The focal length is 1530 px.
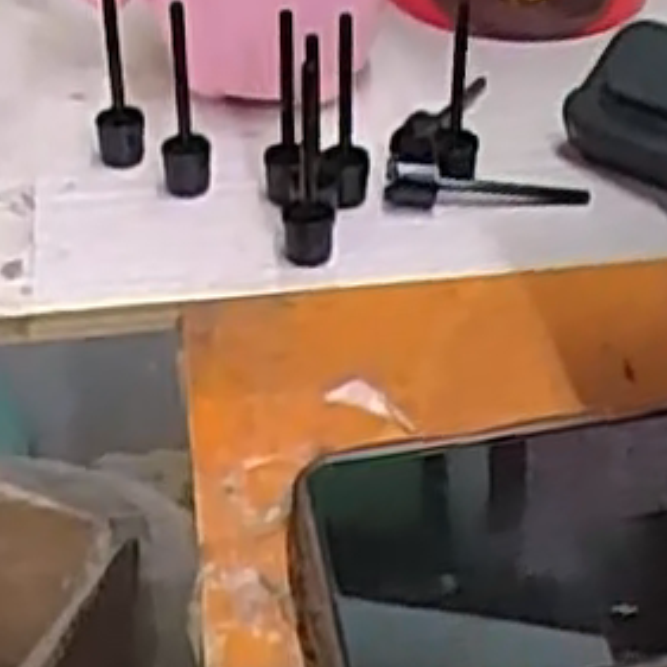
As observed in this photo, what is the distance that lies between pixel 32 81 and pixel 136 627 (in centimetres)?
30.7

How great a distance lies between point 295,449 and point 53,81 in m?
0.204

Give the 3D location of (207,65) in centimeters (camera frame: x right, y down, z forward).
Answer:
(-4.9, -10.4, 59.0)

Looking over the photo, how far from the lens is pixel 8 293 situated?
0.439 meters

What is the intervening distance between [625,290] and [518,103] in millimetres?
115

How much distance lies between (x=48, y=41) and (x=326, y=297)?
0.179 meters

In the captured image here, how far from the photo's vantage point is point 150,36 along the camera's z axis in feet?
1.773

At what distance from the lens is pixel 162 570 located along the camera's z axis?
2.406ft

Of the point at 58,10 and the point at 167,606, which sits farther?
the point at 167,606

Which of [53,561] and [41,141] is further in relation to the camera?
[53,561]

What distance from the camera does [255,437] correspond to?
0.392 meters

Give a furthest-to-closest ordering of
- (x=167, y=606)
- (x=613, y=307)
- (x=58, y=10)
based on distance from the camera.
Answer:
1. (x=167, y=606)
2. (x=58, y=10)
3. (x=613, y=307)

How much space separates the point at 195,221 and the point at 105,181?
0.115 ft

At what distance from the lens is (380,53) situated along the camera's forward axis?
0.541 m

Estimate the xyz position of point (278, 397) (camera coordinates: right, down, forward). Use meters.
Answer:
(-0.014, 0.016, 0.402)

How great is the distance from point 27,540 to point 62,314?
0.355m

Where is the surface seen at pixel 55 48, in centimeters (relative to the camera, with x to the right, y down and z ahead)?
(-9.9, -10.2, 54.8)

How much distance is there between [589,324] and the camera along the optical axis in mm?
417

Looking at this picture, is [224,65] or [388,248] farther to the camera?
[224,65]

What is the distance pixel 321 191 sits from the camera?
0.453m

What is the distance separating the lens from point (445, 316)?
0.422m

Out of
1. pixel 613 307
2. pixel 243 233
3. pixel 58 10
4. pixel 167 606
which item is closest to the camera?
pixel 613 307

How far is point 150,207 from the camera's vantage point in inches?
18.60
